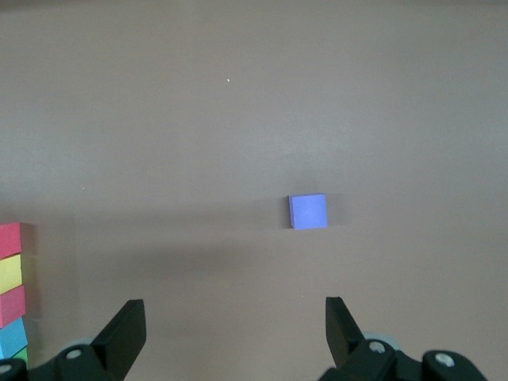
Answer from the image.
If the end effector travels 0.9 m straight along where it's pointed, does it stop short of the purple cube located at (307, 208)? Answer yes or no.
no
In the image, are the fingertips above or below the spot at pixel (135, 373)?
above
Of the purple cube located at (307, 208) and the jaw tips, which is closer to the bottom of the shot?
the jaw tips
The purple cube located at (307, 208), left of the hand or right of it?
right
